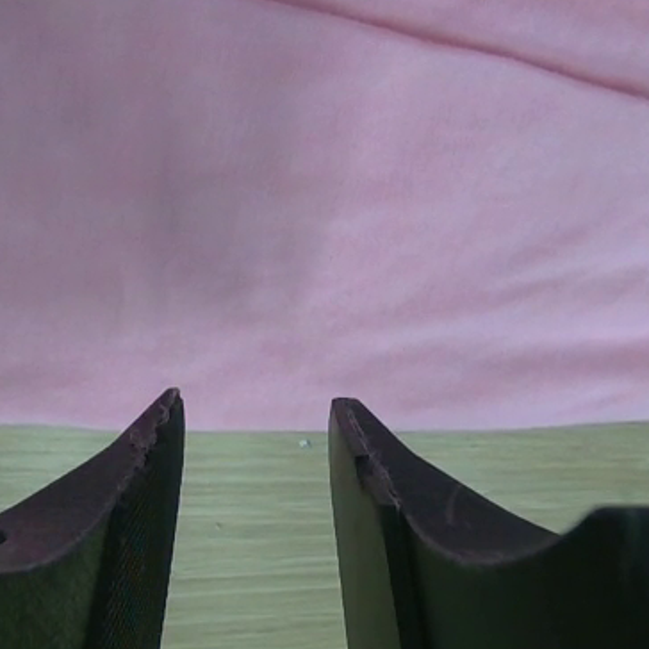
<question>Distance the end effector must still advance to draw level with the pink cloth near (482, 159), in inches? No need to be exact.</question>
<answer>Around 2 in.</answer>
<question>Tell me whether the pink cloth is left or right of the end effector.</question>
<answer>Right.</answer>
